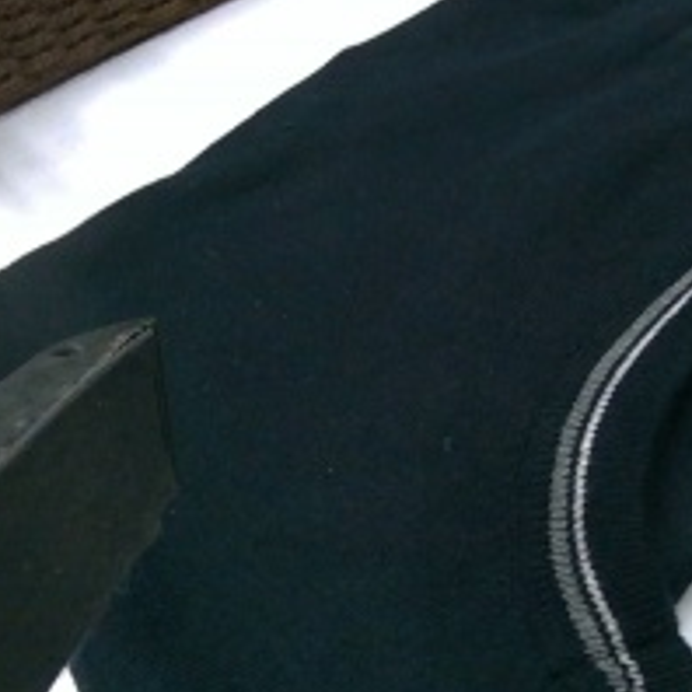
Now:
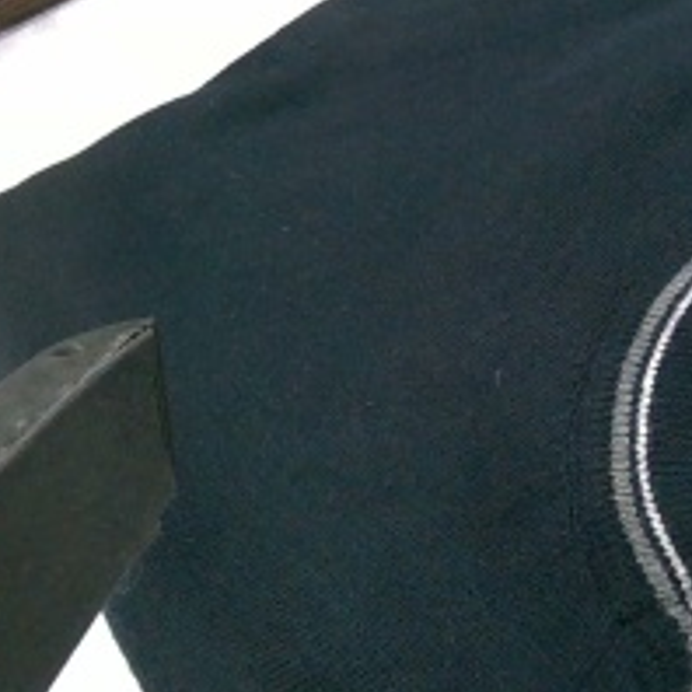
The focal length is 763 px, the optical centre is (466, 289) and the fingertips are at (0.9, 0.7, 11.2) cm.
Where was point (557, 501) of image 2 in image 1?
[498, 562]
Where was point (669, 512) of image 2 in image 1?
[603, 569]
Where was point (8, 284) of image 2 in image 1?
out of view
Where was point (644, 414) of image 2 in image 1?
[582, 475]
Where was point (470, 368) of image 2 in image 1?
[422, 436]
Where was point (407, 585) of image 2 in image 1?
[357, 645]
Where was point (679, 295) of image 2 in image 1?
[618, 361]
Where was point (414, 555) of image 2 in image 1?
[365, 617]
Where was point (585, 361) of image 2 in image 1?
[528, 427]
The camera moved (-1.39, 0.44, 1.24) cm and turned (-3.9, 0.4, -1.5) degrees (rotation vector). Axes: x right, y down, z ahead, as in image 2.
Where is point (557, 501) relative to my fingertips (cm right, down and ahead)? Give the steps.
Match in image 1: (498, 562)
Lens distortion: small
Without the rotation = (498, 562) rotated by (3.9, -0.4, 1.5) degrees = (486, 505)
Parallax in x = 486 - 557 = -71 px
Pixels from centre = 486 - 466 = 20 px
Depth = (focal length × move right - pixels from centre × move ahead) / parallax = (763 × (-1.39) - 20 × 1.24) / (-71) = (-1060.57 - 24.8) / (-71) = -1085.37 / (-71) = 15.3 cm
Right of the camera = (x - centre x) × depth / focal length = (557 - 466) × 15.3 / 763 = 1.8 cm
Down from the camera = (y - centre y) × depth / focal length = (501 - 289) × 15.3 / 763 = 4.3 cm
From the fingertips = (right, down, depth) - fingertips = (1.8, 4.3, 15.3) - (0.9, 0.7, 11.2) = (0.9, 3.6, 4.1) cm
Would the fingertips close on that exact spot? no
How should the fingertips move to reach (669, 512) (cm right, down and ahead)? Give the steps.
Match in image 1: (603, 569)
Lens distortion: small
Without the rotation = (603, 569) rotated by (3.9, -0.4, 1.5) degrees = (588, 514)
Parallax in x = 588 - 669 = -81 px
Pixels from centre = 588 - 466 = 122 px
Depth = (focal length × move right - pixels from centre × move ahead) / parallax = (763 × (-1.39) - 122 × 1.24) / (-81) = (-1060.57 - 151.28) / (-81) = -1211.85 / (-81) = 15.0 cm
Right of the camera = (x - centre x) × depth / focal length = (669 - 466) × 15.0 / 763 = 4.0 cm
Down from the camera = (y - centre y) × depth / focal length = (512 - 289) × 15.0 / 763 = 4.4 cm
From the fingertips = (right, down, depth) - fingertips = (4.0, 4.4, 15.0) - (0.9, 0.7, 11.2) = (3.1, 3.7, 3.8) cm
Would the fingertips close on that exact spot? no
